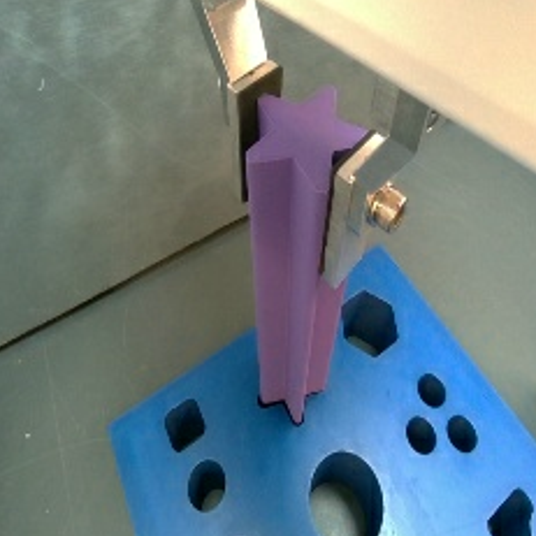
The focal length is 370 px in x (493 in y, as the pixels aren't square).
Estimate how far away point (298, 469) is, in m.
0.22
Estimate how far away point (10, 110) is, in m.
0.29
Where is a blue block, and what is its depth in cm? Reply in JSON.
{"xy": [455, 490], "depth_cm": 21.0}
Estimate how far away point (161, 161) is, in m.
0.33
